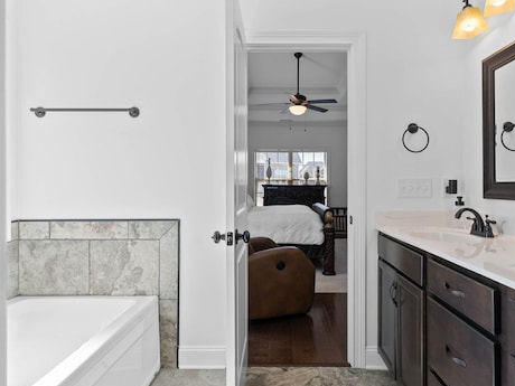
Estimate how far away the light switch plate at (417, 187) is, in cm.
230.9
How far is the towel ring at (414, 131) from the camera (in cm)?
230.5
